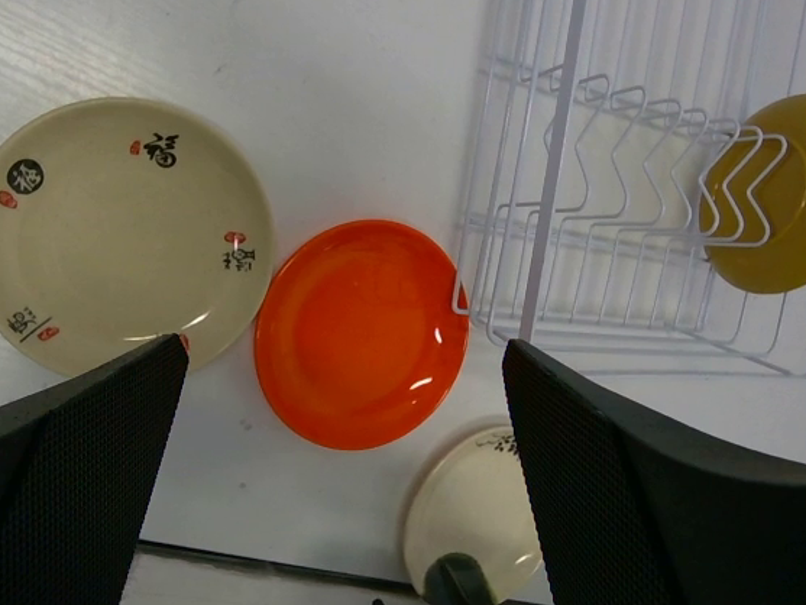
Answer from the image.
How far left or right of the fingertips is the cream plate located at 119,232?
A) 0.126 m right
B) 0.126 m left
=> B
Distance the end effector must still advance to come level with the cream plate located at 119,232?
A) 0.060 m
B) 0.129 m
C) 0.276 m
D) 0.593 m
=> B
does the yellow plate located at 787,261 fall within 0.2 m of gripper tips
A) Yes
B) No
=> B
Is the rack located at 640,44 left or right of the robot hand?
A) left
B) right
=> B
gripper pushed 0.2 m where it points... still short of the orange plate located at 359,335?
A) No
B) Yes
=> A
